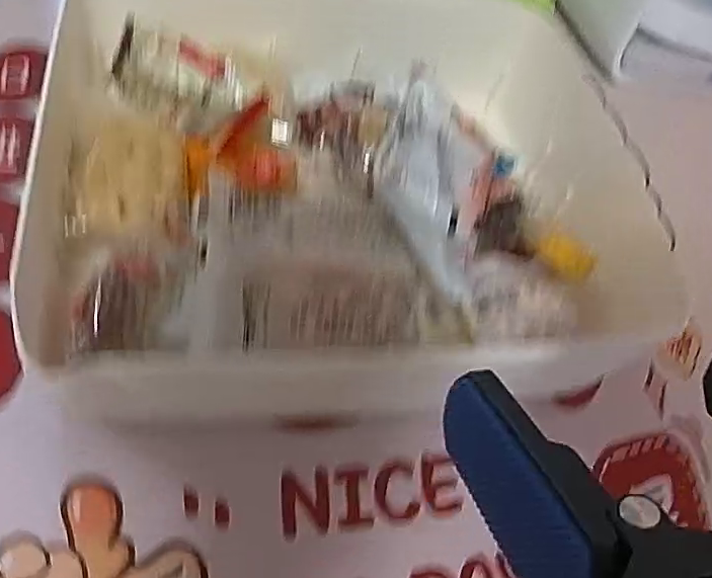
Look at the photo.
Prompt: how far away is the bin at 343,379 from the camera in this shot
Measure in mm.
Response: 237 mm

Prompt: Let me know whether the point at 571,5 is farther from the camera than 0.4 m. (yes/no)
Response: yes

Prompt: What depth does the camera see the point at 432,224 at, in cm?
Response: 29.6 cm

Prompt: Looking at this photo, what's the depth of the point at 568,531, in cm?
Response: 8.0 cm

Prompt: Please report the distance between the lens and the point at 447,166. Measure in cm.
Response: 28.5 cm

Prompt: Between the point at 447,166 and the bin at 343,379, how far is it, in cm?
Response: 11.2 cm

